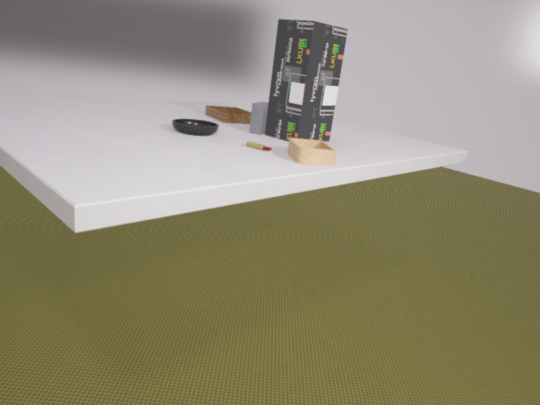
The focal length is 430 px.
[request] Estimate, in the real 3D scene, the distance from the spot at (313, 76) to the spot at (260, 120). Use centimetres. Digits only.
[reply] 14.4
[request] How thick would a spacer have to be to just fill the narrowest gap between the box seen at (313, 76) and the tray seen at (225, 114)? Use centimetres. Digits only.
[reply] 11.2
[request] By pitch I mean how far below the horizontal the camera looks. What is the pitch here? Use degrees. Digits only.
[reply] 18
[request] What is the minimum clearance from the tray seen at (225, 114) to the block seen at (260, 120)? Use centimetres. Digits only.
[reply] 7.0
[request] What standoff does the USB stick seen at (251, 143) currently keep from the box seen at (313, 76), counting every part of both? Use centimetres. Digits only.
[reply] 11.3
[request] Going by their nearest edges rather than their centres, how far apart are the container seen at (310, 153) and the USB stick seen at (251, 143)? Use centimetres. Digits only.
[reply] 2.9
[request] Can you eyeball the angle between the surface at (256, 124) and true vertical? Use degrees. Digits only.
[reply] 0
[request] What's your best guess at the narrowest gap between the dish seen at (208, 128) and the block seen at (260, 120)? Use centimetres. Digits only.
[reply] 8.1
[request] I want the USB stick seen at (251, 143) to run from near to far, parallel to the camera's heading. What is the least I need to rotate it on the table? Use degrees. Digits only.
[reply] 58
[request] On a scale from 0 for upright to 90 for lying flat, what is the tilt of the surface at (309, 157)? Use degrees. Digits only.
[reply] 0
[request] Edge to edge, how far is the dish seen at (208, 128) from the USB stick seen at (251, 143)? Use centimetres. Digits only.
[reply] 8.7
